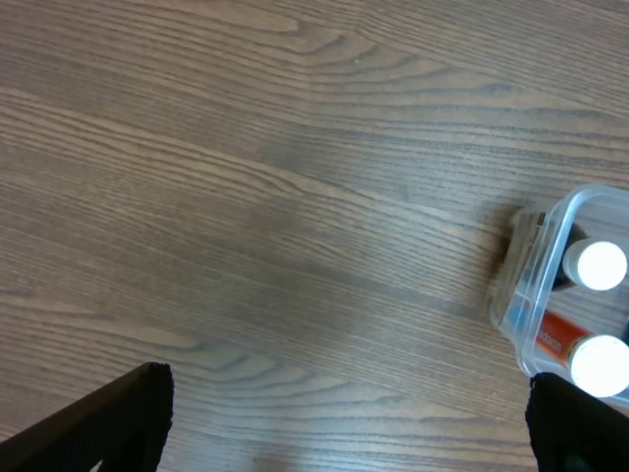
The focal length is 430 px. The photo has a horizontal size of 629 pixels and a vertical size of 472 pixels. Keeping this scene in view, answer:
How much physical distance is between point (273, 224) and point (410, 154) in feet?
0.430

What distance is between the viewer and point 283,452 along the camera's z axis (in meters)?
0.377

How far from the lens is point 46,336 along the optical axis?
0.385m

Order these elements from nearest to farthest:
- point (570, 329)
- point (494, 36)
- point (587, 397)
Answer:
1. point (587, 397)
2. point (570, 329)
3. point (494, 36)

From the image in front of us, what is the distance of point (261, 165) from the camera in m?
0.364

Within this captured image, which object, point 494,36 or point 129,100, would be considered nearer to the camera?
point 494,36

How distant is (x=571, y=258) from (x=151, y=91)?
34.3 centimetres

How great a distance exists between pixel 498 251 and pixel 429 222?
0.066 meters

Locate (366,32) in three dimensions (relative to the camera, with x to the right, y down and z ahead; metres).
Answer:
(0.044, -0.170, 0.352)

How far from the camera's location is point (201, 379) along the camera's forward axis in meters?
0.378

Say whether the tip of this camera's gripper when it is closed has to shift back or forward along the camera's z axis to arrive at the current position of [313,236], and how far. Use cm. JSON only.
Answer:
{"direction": "forward", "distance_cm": 27.0}

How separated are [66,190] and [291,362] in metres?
0.241

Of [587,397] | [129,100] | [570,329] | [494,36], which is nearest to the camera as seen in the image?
[587,397]

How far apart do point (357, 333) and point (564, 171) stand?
0.743 feet

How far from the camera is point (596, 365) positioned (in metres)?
0.219

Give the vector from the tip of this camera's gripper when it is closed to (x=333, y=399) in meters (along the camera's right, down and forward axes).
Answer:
(0.010, 0.109, 0.277)

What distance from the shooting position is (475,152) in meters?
0.352

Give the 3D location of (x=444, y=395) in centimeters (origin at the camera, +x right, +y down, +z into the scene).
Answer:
(11.5, 14.0, 36.5)

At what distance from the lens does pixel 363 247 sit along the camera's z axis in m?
0.362

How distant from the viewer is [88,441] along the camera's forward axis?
6.9 cm

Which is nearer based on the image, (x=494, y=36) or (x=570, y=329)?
(x=570, y=329)

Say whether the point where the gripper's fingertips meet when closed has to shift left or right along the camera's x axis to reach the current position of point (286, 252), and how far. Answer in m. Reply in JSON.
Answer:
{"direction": "left", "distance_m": 0.030}

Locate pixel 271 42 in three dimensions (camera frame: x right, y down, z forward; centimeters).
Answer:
(-3.5, -16.1, 35.8)

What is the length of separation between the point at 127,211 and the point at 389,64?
254mm

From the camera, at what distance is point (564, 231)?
256mm

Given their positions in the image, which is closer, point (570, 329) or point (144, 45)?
point (570, 329)

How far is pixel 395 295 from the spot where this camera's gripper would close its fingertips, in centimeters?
27.6
